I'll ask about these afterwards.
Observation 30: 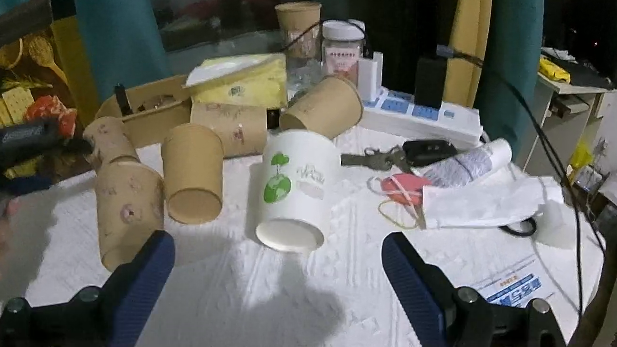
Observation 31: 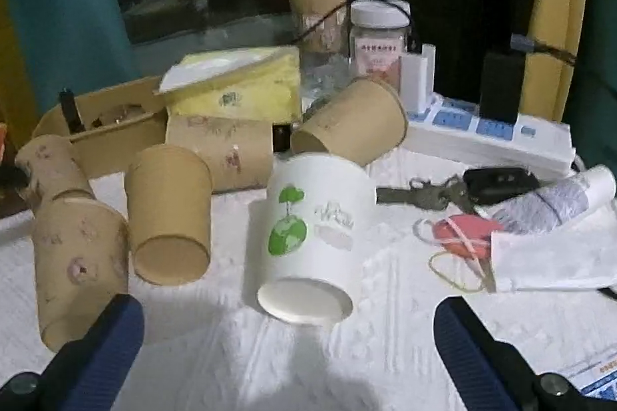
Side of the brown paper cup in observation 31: left.
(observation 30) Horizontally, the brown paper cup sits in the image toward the left.
